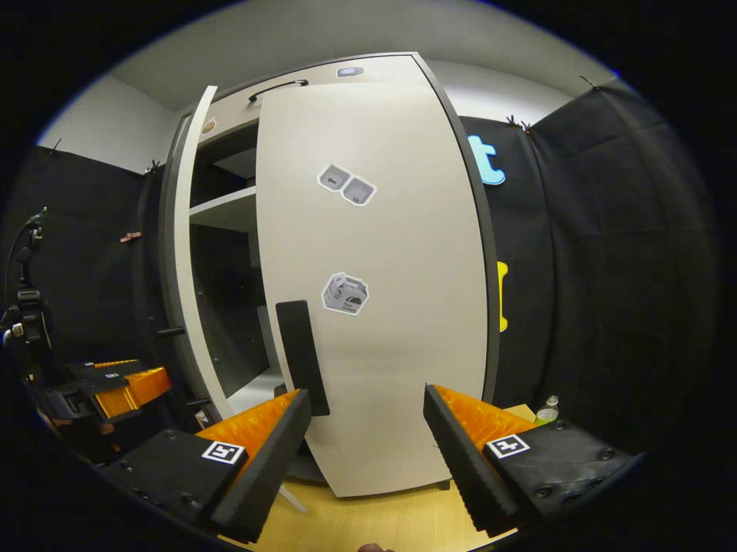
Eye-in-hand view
Q: Need depth of the point at (491, 356) from the camera. [m]
A: 0.283
Q: How long would a straight line from the point at (421, 381) to the point at (254, 137) be in m?
A: 0.562
Q: What's the camera depth reading for the point at (540, 317) in m?
A: 0.911
Q: From the camera's point of view, is the point at (543, 236) or the point at (328, 113) farther away?
A: point at (543, 236)
Q: how far is the point at (543, 236) from the point at (540, 317) in real life
[m]
A: 0.417
Q: Say the depth of the point at (421, 381). [m]
A: 0.287
Q: How far does the camera sit from the point at (254, 137) in m?
A: 0.375
